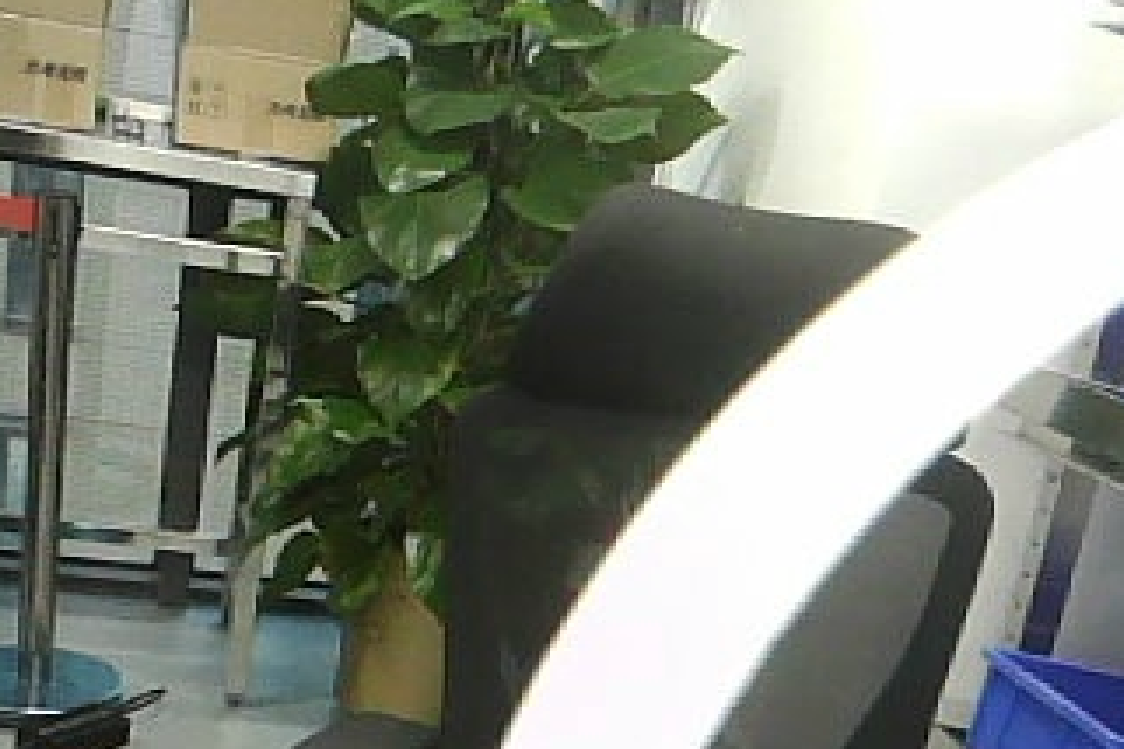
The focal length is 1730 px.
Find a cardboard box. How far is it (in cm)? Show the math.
Location: (264, 33)
Opposite edges: (184, 53), (312, 69)
Size in pixels = sqrt((312 - 184)**2 + (69 - 53)**2) = 129 px
True size ~ 20.0 cm
Distance = focal length * true size / size in pixels = 1730 * 20.0 / 129 = 268.2 cm
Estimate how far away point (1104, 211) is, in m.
0.085
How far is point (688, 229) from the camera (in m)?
1.487
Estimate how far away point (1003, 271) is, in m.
0.086
